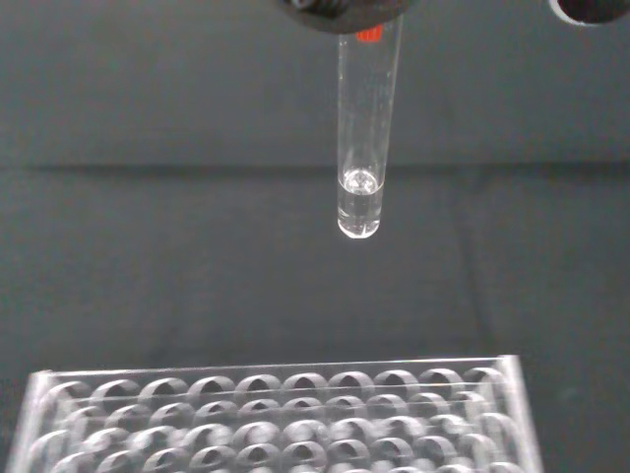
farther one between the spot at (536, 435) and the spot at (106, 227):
the spot at (106, 227)
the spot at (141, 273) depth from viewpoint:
42.9 centimeters
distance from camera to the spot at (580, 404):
39.0 centimeters
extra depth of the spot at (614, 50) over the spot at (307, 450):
24.8 centimeters
